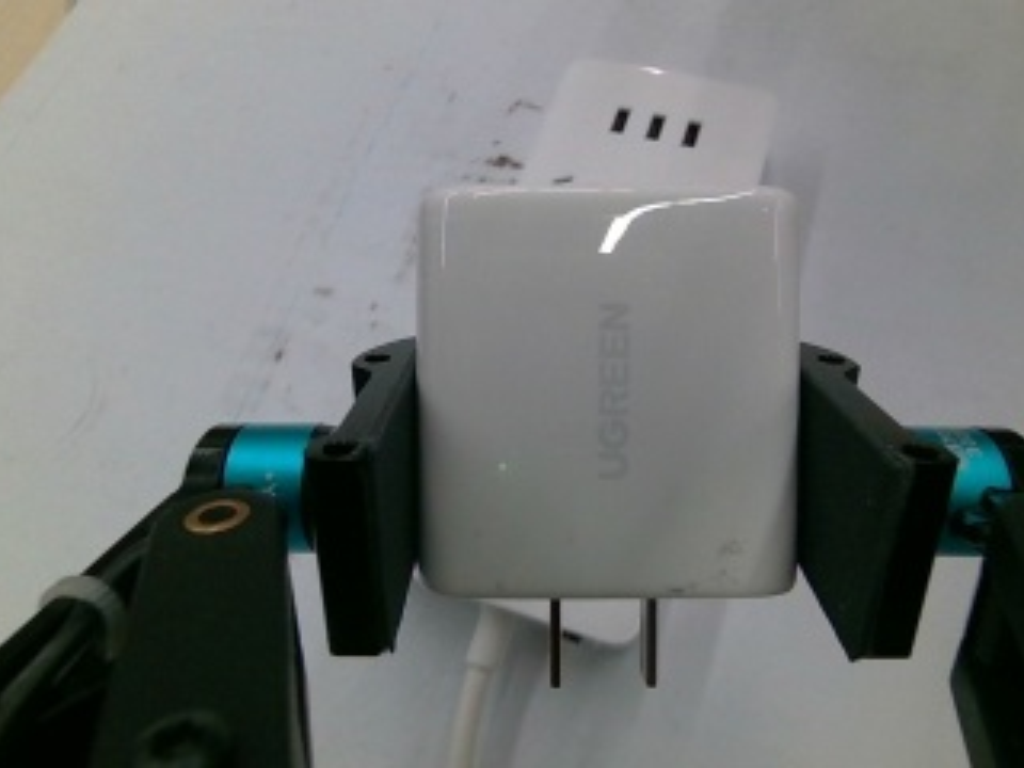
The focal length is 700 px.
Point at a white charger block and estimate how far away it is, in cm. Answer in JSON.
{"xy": [606, 328], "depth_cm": 8.8}
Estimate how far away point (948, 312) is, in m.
0.26
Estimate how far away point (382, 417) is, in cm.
8.0
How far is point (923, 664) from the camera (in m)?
0.21
